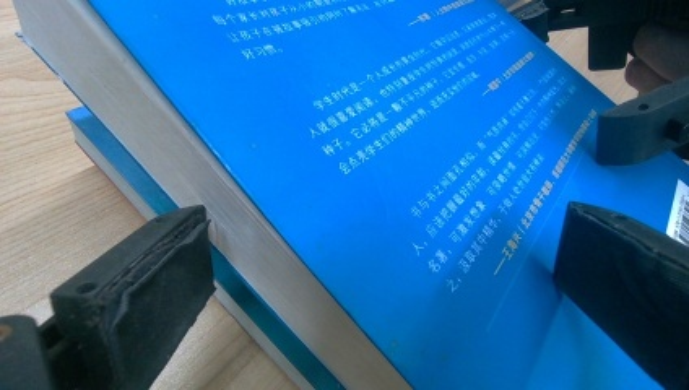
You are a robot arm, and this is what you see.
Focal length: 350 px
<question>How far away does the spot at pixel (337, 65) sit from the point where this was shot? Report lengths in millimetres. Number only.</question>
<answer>109</answer>
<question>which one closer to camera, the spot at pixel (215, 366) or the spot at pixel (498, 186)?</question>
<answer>spot at pixel (498, 186)</answer>
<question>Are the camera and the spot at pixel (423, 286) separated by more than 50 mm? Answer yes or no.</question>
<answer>Yes</answer>
